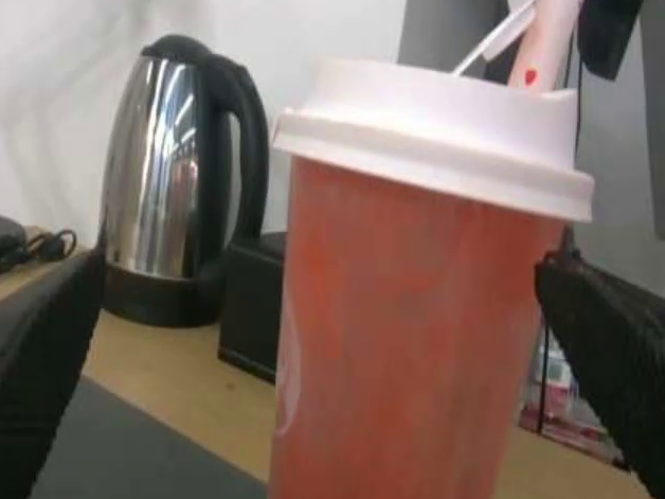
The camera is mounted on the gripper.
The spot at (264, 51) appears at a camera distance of 632 mm.
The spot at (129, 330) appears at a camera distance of 527 mm.
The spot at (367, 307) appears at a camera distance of 119 mm.
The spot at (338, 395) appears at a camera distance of 126 mm.
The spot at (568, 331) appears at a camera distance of 115 mm.
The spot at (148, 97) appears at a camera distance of 538 mm.
